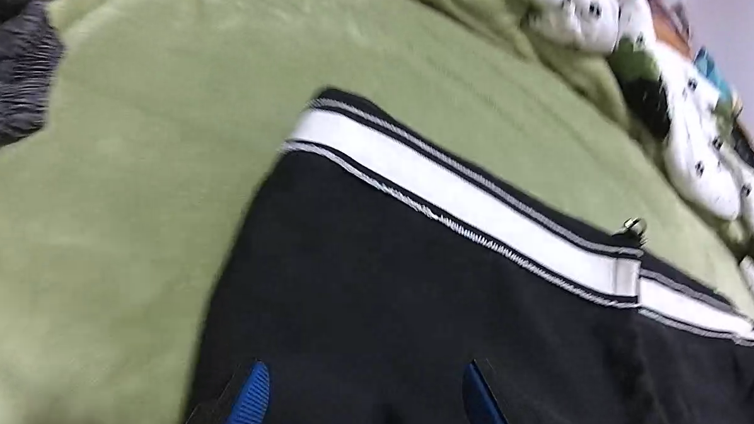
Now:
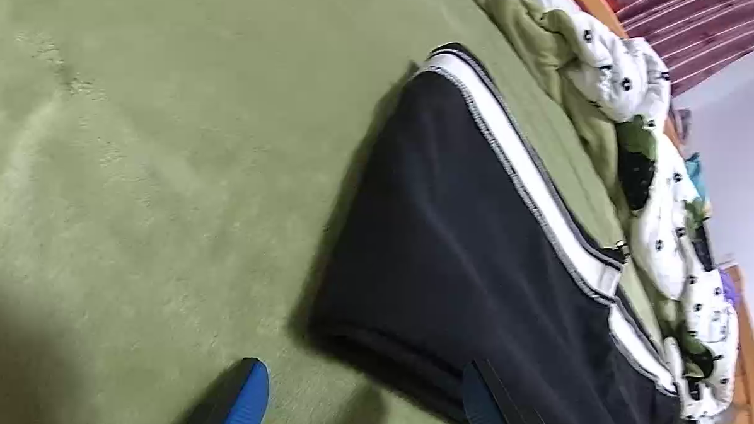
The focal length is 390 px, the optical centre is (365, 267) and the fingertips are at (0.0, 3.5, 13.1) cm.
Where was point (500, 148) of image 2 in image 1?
[410, 195]
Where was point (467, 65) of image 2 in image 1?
[340, 115]
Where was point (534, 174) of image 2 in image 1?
[476, 196]
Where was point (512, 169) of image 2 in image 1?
[437, 210]
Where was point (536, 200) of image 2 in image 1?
[487, 230]
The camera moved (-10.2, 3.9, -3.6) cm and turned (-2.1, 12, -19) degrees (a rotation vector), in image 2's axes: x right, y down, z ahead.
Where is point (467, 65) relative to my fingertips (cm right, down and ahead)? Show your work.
In image 1: (340, 115)
Lens distortion: too large to triangulate
Estimated depth ≈ 24.6 cm
Right of the camera ≈ 7.3 cm
Down from the camera ≈ -14.5 cm
From the fingertips = (right, down, depth) − fingertips = (7.3, -14.5, 24.6) − (0.0, 3.5, 13.1) = (7.3, -18.0, 11.5) cm
Between the fingers? no
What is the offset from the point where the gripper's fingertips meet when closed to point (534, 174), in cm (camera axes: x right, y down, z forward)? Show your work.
In image 1: (476, 196)
Lens distortion: too large to triangulate
Estimated depth ≈ 27.9 cm
Right of the camera ≈ 13.2 cm
Down from the camera ≈ -7.3 cm
From the fingertips = (right, down, depth) − fingertips = (13.2, -7.3, 27.9) − (0.0, 3.5, 13.1) = (13.2, -10.8, 14.8) cm
Between the fingers? no
